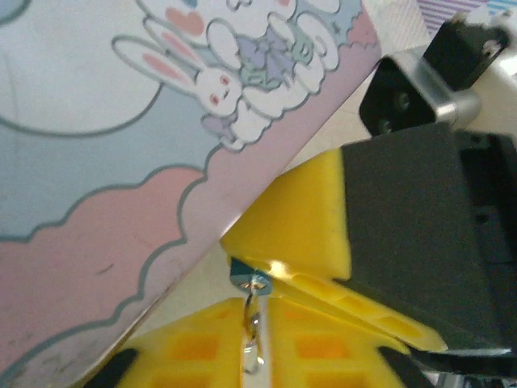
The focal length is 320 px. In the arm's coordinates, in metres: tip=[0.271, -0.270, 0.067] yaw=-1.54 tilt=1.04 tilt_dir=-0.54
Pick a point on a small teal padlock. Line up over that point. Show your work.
Small teal padlock: pixel (241, 272)
Where the gripper would land: (256, 315)
Offset right in the picture ≈ -0.009 m
Offset up in the picture ≈ 0.011 m
Picture right, in the arm's axes = (cos(yaw), sin(yaw)) = (cos(-1.54), sin(-1.54)) = (0.031, -1.000)
Picture up, in the arm's axes = (-sin(yaw), cos(yaw)) = (1.000, 0.031)
Move = offset right * picture right + offset up * picture up = -0.009 * (0.031, -1.000) + 0.011 * (1.000, 0.031) = (0.011, 0.009) m
Goal = tip + move = (0.271, -0.270) + (0.011, 0.009) = (0.282, -0.261) m
Length of the move = sqrt(0.011^2 + 0.009^2) = 0.014 m
Lined up before moving (within 0.02 m)? 0.014 < 0.02, so yes
